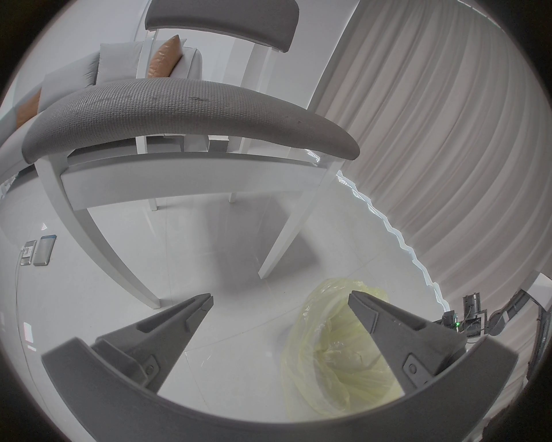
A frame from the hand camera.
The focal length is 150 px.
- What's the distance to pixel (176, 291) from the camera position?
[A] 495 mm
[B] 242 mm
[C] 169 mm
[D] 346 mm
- [D] 346 mm
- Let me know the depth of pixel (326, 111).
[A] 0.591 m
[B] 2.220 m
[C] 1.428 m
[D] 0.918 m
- [C] 1.428 m
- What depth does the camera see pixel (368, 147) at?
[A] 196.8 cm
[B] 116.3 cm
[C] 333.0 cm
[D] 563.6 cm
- [B] 116.3 cm
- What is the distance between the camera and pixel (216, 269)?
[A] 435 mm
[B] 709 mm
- [A] 435 mm
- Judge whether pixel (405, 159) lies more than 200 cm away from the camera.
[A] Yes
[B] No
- [B] No
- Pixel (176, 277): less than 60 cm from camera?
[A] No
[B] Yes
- [B] Yes
